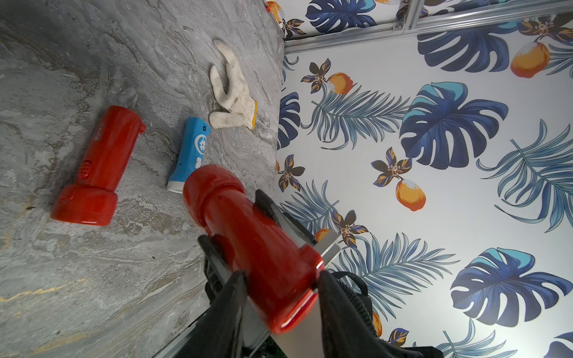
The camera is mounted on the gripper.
Say whether the arm needs to shift left or right to align with the glove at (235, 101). Tell me briefly. Answer: Left, I think.
Can you tell how far the glove is from the camera (cm)? Tell me briefly. Answer: Around 41.9 centimetres.
wrist cam: the glove above or below the jaws' center line, how far
Give it in cm. Answer in a sentence. Answer: That's 1.8 centimetres up, gripper frame.
